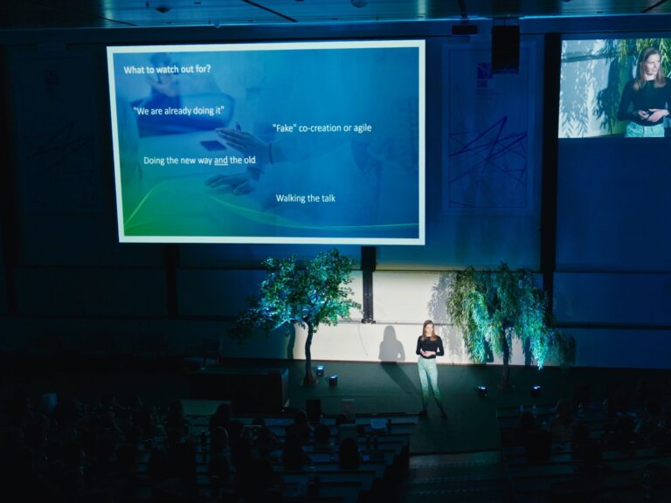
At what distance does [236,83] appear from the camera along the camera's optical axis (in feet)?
40.9

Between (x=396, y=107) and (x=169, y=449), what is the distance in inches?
274

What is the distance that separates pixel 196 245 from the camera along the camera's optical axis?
1362 centimetres

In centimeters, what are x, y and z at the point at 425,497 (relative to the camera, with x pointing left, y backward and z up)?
(-89, -760, -243)

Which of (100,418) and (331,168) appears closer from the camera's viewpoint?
(100,418)

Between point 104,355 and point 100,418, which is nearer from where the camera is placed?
point 100,418

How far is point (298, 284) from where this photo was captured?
1160 cm

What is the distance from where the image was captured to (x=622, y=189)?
478 inches

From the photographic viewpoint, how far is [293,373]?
12.7 meters

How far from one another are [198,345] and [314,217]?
10.2 feet

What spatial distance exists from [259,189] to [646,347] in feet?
22.1

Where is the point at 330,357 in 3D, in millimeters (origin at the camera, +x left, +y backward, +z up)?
(79, -13166, -1805)

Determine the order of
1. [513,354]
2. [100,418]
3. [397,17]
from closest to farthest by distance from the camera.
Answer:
[100,418], [397,17], [513,354]

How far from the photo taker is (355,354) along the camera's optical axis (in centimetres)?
1306

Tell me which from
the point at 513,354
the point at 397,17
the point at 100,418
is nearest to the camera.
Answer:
the point at 100,418

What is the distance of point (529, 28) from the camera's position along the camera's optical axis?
472 inches

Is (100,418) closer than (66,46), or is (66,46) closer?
(100,418)

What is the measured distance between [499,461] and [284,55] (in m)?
7.03

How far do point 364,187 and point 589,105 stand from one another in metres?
3.79

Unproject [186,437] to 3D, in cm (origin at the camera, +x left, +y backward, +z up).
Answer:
(157, -826, -196)

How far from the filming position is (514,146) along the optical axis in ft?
40.1

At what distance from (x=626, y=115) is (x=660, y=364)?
158 inches

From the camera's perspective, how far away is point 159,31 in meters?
13.2
